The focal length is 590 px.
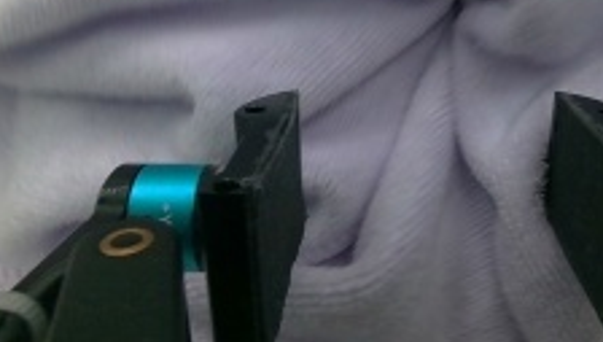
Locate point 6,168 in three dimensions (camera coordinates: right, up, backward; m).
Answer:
(-0.062, 0.001, -0.133)

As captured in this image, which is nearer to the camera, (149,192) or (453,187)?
(149,192)

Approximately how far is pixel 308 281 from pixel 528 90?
58mm

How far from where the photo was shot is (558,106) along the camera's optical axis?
0.321 feet

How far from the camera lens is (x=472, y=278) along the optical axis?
11.5cm

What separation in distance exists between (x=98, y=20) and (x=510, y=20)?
8.3 cm

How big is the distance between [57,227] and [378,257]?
2.57 inches

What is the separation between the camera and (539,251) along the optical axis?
0.10 m

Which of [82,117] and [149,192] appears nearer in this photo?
[149,192]

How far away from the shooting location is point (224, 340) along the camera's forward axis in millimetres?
84

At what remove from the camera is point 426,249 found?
107mm

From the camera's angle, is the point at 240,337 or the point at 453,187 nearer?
the point at 240,337

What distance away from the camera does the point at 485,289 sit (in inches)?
4.52

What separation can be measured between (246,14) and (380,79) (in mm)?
30

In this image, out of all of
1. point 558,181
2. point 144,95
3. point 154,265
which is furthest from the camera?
point 144,95

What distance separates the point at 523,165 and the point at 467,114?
0.051 feet

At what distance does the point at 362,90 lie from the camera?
4.67 inches

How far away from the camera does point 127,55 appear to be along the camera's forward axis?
0.12 meters

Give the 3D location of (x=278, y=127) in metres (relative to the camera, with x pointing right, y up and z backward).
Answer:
(-0.003, 0.007, -0.089)

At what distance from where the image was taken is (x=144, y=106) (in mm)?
129

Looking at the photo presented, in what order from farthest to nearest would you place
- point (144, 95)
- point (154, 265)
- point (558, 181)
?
point (144, 95), point (558, 181), point (154, 265)

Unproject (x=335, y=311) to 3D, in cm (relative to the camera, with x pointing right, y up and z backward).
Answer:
(0.7, -2.5, -11.0)

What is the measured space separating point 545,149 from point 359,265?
4.2cm
